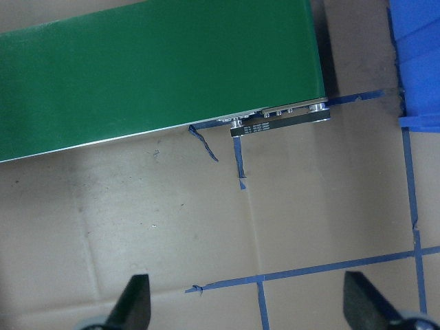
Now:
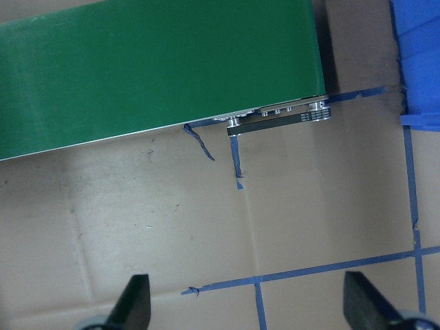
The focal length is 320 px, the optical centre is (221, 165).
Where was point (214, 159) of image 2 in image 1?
[217, 160]
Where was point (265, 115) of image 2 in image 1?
[267, 116]
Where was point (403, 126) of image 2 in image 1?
[402, 128]
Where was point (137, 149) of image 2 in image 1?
[143, 150]
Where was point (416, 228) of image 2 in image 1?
[416, 228]
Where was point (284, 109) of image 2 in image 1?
[286, 111]
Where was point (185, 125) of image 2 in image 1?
[190, 126]
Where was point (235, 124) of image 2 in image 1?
[238, 126]
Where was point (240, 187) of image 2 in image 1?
[243, 187]
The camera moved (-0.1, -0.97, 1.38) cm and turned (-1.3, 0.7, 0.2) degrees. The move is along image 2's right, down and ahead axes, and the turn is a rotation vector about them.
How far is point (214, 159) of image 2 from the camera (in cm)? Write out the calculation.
Same point in image 1: (217, 160)
Lens distortion: small
Without the rotation = (217, 160) rotated by (1.3, -0.7, -0.2) degrees = (213, 153)
Shift in y = 153 - 159 = -6 px, too small to triangulate
Depth by eye: about 44.9 cm
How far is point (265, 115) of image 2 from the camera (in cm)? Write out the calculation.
Same point in image 1: (267, 116)
Lens distortion: small
Without the rotation = (267, 116) rotated by (1.3, -0.7, -0.2) degrees = (263, 108)
Shift in y = 108 - 115 = -7 px, too small to triangulate
Depth by eye: about 37.9 cm
